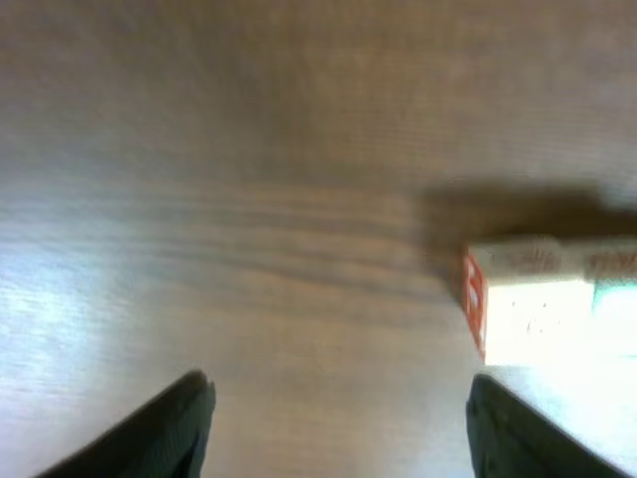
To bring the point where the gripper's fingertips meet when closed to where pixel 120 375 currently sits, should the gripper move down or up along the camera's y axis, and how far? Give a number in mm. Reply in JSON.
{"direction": "down", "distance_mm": 26}

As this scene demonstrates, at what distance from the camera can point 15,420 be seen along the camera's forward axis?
0.210m

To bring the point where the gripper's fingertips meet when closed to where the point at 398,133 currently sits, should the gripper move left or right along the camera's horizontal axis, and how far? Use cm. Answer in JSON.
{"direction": "right", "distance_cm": 2.3}

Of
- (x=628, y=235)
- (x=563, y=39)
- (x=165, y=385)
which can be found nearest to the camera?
(x=563, y=39)

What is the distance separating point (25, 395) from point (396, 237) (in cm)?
18.5

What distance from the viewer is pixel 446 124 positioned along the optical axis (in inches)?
5.46

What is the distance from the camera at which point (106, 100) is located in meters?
0.146

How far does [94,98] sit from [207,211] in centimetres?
5.2

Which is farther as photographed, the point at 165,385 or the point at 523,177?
the point at 165,385

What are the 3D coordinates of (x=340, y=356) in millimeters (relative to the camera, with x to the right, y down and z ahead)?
(9, 49, 179)

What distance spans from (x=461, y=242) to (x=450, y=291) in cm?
2.0

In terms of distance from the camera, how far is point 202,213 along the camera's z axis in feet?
0.522

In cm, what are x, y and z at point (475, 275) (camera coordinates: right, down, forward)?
(5.2, 1.2, 13.9)

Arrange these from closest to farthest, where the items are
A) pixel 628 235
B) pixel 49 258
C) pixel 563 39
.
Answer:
pixel 563 39
pixel 628 235
pixel 49 258

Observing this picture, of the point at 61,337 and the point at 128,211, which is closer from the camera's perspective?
the point at 128,211

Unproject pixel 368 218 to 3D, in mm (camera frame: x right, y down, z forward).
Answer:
(18, -7, 154)

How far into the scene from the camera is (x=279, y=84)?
13.9 cm

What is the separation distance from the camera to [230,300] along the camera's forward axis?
17.3 cm

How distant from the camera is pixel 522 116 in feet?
0.444

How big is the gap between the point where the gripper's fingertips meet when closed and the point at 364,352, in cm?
8.4

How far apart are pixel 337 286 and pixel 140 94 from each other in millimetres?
96

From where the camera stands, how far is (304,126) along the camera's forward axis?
5.65 inches

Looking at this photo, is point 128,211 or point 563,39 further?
point 128,211

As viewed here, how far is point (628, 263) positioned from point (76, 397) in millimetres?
230

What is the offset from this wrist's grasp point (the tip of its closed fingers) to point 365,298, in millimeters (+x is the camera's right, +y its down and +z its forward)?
(14, -12, 72)

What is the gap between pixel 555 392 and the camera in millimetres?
176

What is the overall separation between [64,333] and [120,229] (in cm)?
6.0
